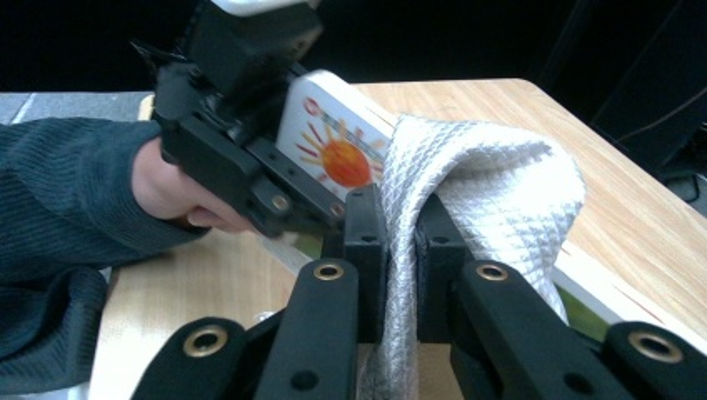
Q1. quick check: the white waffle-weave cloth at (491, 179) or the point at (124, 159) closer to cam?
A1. the white waffle-weave cloth at (491, 179)

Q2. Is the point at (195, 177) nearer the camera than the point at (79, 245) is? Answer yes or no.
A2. yes

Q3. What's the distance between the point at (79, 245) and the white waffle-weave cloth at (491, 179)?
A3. 24.9 cm

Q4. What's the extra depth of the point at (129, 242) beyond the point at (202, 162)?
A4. 7.6 cm

